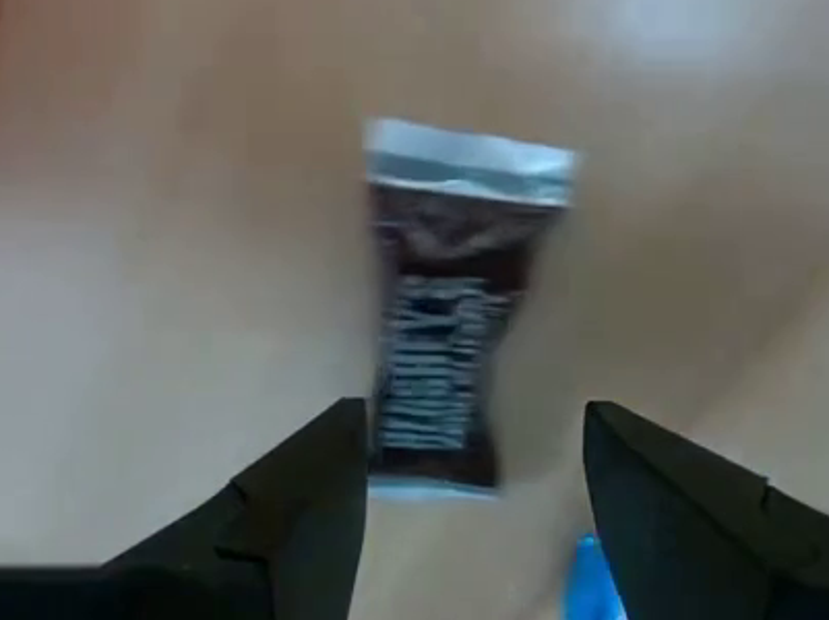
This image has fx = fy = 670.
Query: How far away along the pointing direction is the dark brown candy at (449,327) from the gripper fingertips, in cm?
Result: 0.5
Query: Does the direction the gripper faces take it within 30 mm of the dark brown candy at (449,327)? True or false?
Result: true
